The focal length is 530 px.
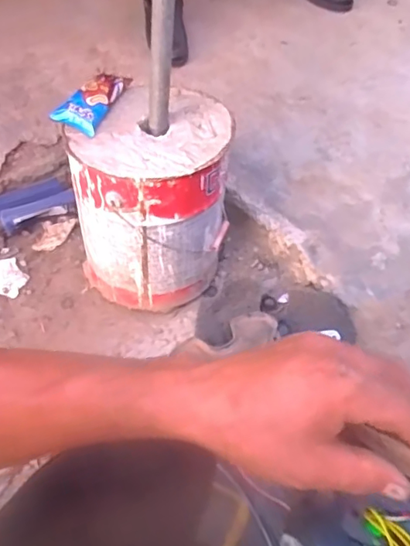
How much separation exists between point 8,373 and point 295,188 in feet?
3.082

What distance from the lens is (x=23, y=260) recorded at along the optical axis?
117.8 cm

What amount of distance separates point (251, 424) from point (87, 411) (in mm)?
101

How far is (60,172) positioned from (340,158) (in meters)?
0.682

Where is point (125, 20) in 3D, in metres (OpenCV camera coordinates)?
(-0.221, -0.705, 1.412)

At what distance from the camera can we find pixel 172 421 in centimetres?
31.1

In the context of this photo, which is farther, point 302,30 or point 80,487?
point 302,30

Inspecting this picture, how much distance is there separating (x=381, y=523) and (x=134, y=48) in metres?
1.321

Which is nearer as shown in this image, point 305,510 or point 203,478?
point 305,510

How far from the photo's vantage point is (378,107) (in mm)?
1364

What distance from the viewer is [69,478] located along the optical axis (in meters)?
0.603

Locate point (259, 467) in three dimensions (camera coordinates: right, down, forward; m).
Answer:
(0.028, 0.103, 0.297)

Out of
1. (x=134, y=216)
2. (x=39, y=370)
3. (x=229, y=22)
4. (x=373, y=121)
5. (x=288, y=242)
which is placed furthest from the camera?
(x=229, y=22)

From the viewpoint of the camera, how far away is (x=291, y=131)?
4.248 ft

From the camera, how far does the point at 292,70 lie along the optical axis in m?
1.445

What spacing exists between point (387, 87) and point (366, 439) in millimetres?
1328

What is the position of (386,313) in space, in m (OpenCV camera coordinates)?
(0.350, 0.075, 1.081)

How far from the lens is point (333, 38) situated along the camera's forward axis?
1.514 m

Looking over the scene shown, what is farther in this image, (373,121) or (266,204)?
(373,121)

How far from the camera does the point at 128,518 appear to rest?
0.615 meters

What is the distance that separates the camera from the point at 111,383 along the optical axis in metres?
0.323

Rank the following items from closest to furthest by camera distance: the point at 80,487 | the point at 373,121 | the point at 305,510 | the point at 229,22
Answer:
the point at 305,510, the point at 80,487, the point at 373,121, the point at 229,22

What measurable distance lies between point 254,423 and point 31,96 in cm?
122.7
